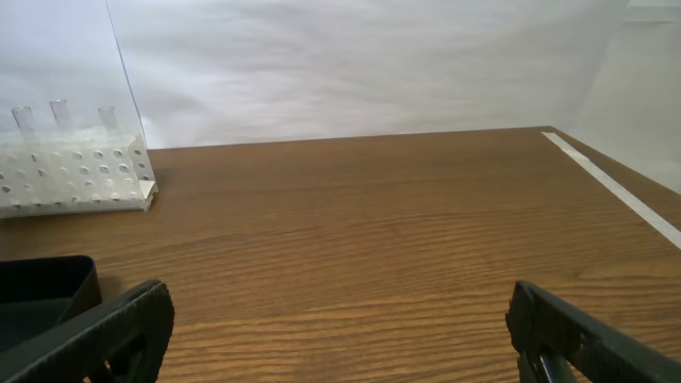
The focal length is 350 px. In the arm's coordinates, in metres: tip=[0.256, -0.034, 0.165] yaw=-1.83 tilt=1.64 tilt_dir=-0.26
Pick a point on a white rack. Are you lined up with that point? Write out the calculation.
White rack: pixel (73, 169)
Where the gripper would land if it went straight down: below the picture
Error right in the picture ≈ -0.329 m
Error up in the picture ≈ 0.269 m
Picture right, in the arm's axes = (cos(yaw), sin(yaw)) = (cos(-1.83), sin(-1.83)) = (-0.256, -0.967)
Picture up, in the arm's axes = (-sin(yaw), cos(yaw)) = (0.967, -0.256)
Move = error right × picture right + error up × picture up = -0.329 × (-0.256, -0.967) + 0.269 × (0.967, -0.256) = (0.344, 0.249) m
Goal = tip + move = (0.256, -0.034) + (0.344, 0.249) = (0.600, 0.215) m
Length of the move = √(0.344² + 0.249²) = 0.425 m
Lined up (within 0.02 m)? 0.425 ≥ 0.02, so no
